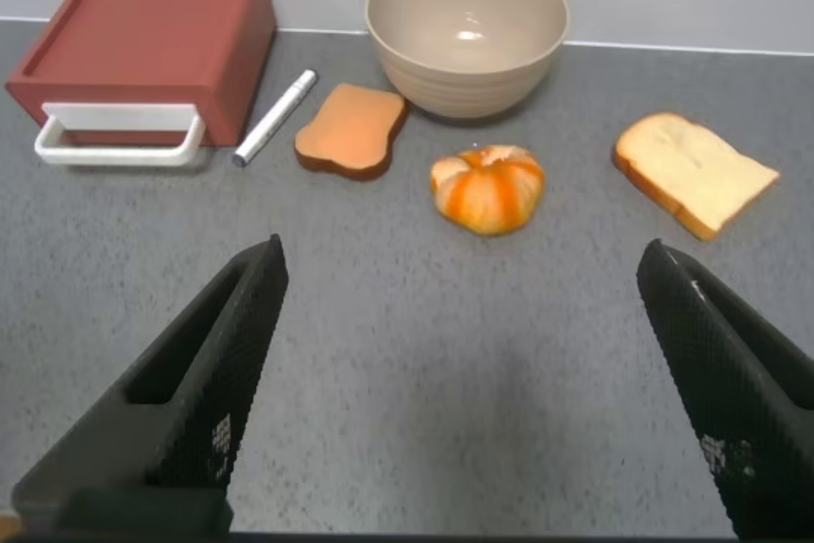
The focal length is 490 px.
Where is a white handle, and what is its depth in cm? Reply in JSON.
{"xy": [175, 118], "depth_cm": 46.6}
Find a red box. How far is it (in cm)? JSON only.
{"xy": [124, 52], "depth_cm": 47.8}
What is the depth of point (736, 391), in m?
0.08
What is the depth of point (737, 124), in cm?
52.1
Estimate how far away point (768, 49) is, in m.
0.58
